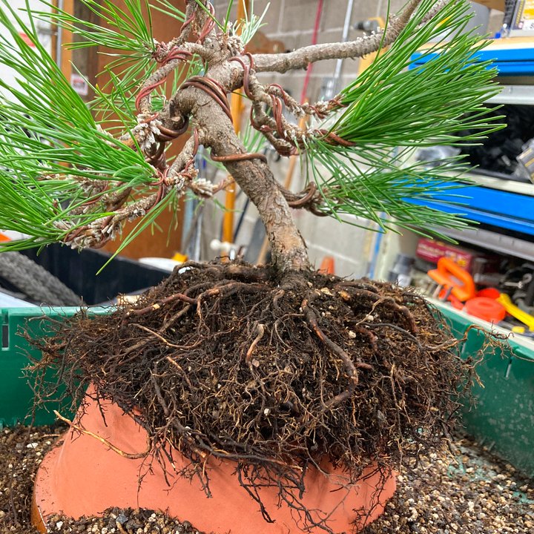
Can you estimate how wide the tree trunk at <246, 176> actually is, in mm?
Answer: My estimate is 24 mm.
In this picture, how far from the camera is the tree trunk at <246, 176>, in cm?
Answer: Somewhere near 55.4 cm.
